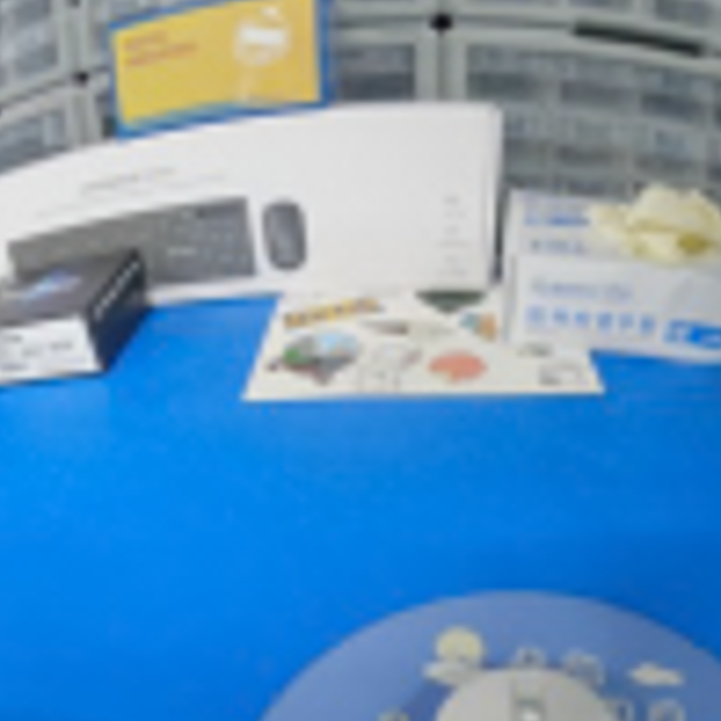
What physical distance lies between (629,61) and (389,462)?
34.6 centimetres

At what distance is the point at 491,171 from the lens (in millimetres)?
410

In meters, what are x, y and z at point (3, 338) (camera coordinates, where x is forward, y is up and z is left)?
(0.407, 0.033, 0.257)

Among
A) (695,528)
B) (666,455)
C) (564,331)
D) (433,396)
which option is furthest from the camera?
(564,331)

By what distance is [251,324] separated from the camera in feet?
1.474

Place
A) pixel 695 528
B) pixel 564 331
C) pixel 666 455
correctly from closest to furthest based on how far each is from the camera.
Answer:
pixel 695 528, pixel 666 455, pixel 564 331

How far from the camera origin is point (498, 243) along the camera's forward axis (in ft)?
1.449

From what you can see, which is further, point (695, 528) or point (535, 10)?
point (535, 10)

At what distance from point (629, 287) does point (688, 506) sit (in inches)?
5.58

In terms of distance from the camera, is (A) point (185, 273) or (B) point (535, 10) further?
(A) point (185, 273)

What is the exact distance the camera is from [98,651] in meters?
0.238

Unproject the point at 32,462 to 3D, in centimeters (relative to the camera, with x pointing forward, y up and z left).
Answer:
(35.2, -4.9, 20.3)

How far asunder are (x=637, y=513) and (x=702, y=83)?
0.347 meters

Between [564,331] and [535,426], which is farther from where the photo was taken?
[564,331]

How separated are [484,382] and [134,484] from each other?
0.670 feet

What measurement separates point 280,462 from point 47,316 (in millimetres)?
211

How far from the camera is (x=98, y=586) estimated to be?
0.268m

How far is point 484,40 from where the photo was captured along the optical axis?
417 mm

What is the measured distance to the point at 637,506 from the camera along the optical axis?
0.906 feet

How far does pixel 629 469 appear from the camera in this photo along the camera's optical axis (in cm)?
29.7

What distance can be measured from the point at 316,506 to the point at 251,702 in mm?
103

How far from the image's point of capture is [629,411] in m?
0.337

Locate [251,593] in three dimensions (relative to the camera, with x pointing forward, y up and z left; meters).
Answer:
(0.257, -0.096, 0.049)
